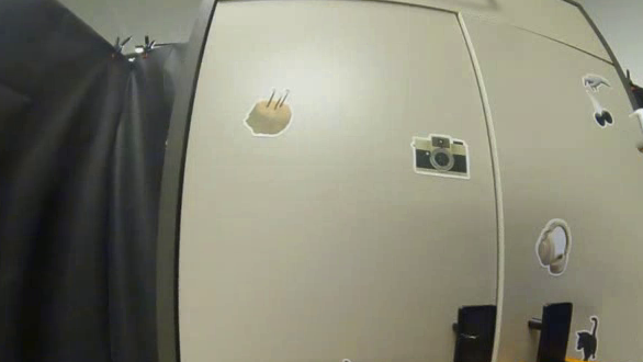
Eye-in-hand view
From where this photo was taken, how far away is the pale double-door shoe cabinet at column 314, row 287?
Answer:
23.5 centimeters or so.
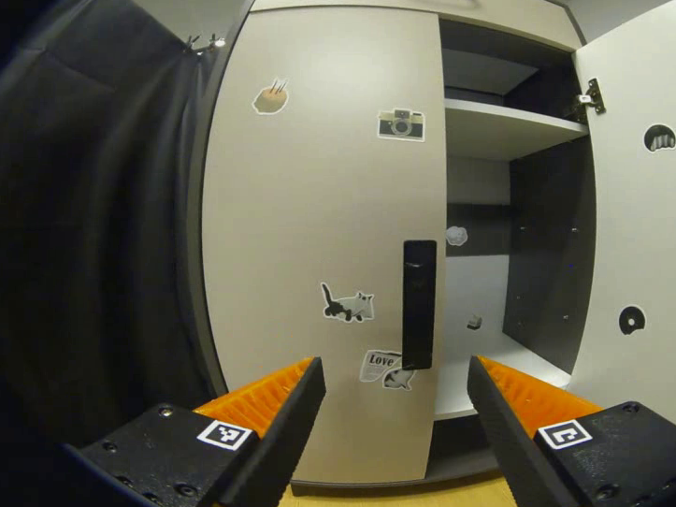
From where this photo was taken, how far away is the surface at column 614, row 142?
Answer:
23.0 centimeters or so.
